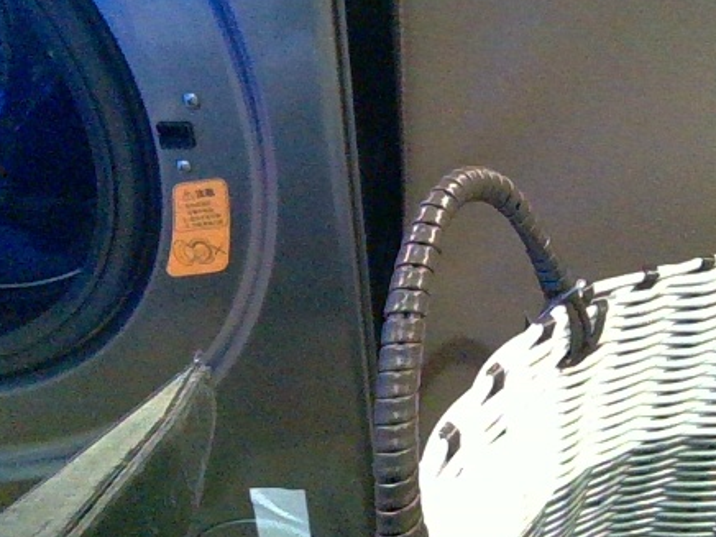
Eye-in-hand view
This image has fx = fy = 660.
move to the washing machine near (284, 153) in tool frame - left 76 mm, then down 67 mm, then forward 236 mm
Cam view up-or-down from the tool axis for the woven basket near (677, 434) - down
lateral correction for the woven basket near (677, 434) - right
